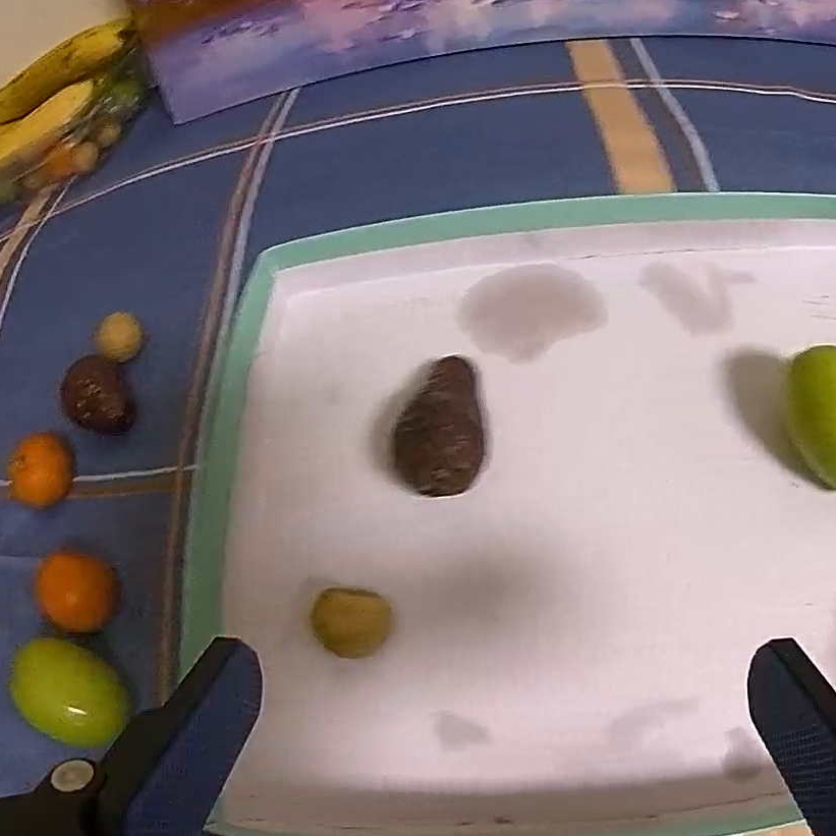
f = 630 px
Operator: If paint floods the photo upward from the bottom, does the small olive-yellow fruit at [350, 621] stay clear of it longer than the dark avocado-shaped fruit at [441, 428]?
A) yes
B) no
Robot: B
Operator: Which is nearer to bumping into the bottom border of the picture: the small olive-yellow fruit at [350, 621] or the dark avocado-shaped fruit at [441, 428]?
A) the small olive-yellow fruit
B) the dark avocado-shaped fruit
Robot: A
